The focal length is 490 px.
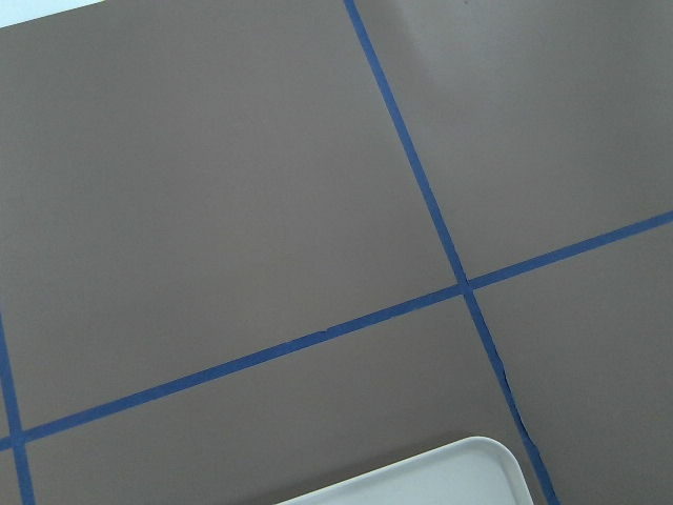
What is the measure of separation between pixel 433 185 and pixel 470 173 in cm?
3.9

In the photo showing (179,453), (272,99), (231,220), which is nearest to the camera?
(179,453)

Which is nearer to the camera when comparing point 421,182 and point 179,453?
point 179,453

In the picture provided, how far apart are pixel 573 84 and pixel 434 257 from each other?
0.236m

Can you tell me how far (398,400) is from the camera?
0.417 meters

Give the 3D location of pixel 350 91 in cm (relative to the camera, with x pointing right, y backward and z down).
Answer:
(1.4, -48.9, -16.4)

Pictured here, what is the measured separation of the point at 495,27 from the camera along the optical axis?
511 mm

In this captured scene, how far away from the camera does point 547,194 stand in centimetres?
46.7

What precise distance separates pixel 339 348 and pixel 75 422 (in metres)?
0.228

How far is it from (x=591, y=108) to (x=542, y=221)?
135 millimetres

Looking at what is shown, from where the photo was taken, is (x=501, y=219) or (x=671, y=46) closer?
(x=501, y=219)

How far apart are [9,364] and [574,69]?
0.602m

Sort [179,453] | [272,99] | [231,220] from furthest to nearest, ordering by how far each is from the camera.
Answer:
[272,99] > [231,220] > [179,453]

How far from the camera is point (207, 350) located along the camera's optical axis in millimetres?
423

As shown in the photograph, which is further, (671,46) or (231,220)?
(671,46)

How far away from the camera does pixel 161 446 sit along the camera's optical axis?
403 millimetres

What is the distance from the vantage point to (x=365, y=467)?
40.4 centimetres

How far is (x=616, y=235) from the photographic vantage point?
45.9 centimetres

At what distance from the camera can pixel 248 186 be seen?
0.461 m

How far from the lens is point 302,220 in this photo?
455 millimetres

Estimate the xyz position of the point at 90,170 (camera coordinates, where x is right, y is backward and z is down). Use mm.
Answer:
(-232, -461, -80)

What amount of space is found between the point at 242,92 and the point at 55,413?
1.102 ft

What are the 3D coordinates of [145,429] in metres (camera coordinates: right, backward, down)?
(-0.159, -0.406, 0.145)
